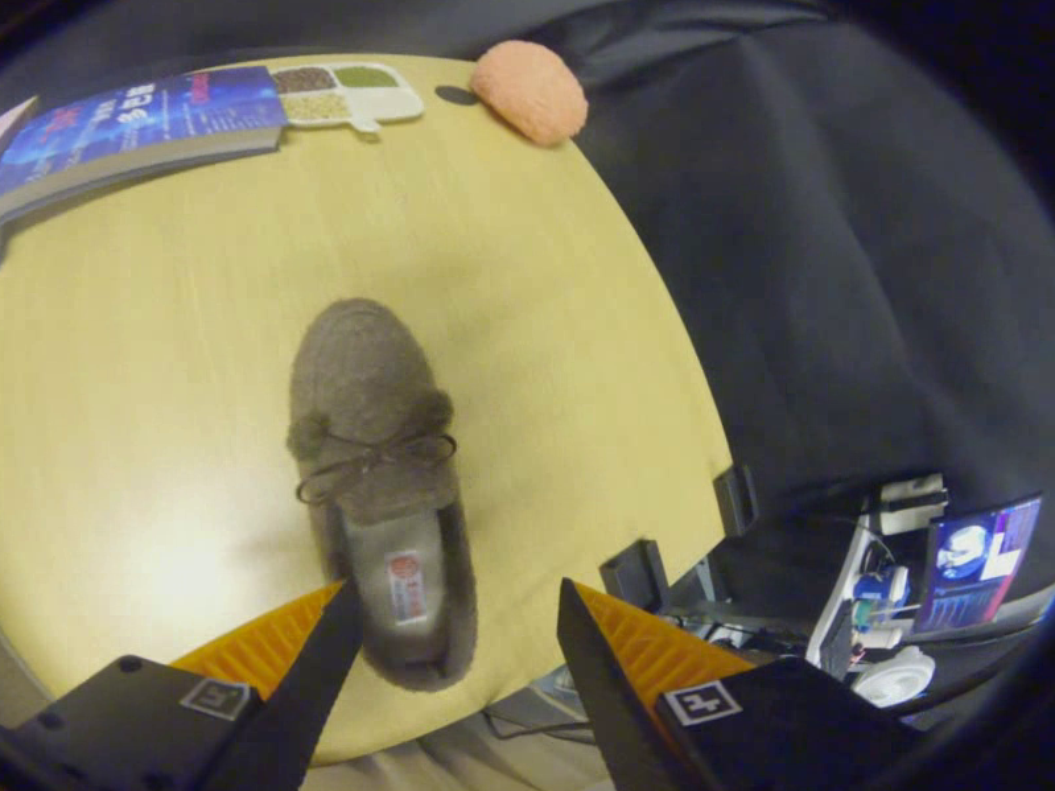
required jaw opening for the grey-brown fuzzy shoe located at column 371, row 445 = 0.069m
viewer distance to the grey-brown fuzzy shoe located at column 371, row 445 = 0.182m
